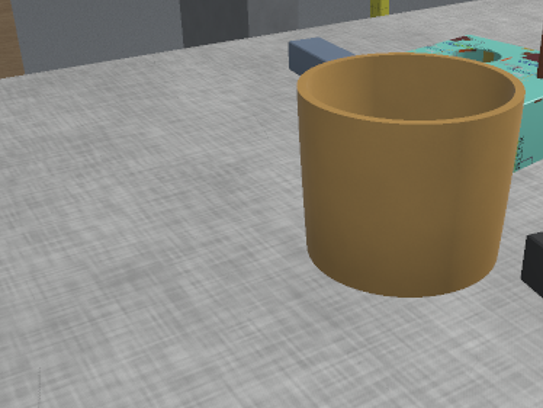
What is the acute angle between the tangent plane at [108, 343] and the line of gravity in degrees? 90 degrees
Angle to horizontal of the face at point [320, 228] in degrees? 87 degrees
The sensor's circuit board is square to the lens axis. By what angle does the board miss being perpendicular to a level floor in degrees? 27 degrees
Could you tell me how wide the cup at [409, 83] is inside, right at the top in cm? 8.1 centimetres
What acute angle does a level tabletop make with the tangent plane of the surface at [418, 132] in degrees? 90 degrees
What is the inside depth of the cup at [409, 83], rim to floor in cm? 6.7 centimetres
